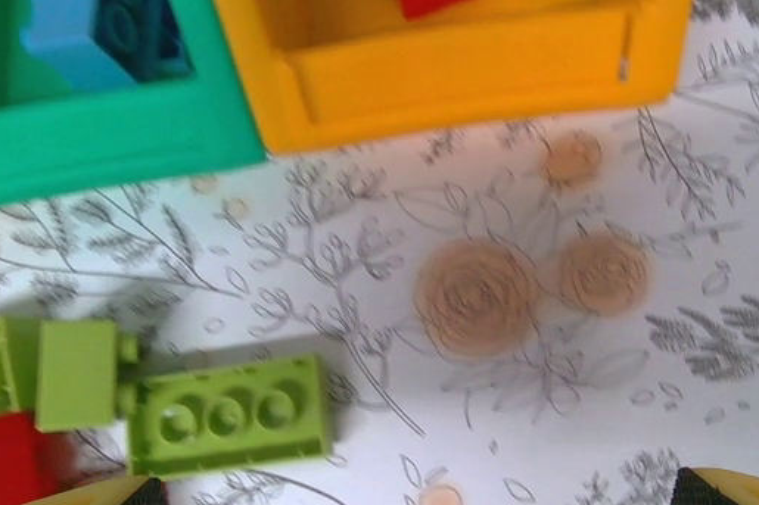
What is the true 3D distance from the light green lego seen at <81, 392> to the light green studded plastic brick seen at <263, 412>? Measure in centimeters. About 5.2 centimeters
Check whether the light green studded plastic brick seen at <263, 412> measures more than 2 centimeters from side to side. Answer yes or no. Yes
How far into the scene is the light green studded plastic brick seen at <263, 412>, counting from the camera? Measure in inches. About 7.0 inches
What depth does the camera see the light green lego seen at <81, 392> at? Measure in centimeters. About 16.5 centimeters
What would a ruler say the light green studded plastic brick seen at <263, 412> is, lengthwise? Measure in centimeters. About 6.5 centimeters
